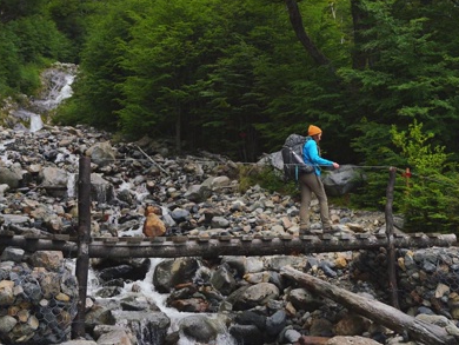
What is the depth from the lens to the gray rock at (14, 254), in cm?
718.0
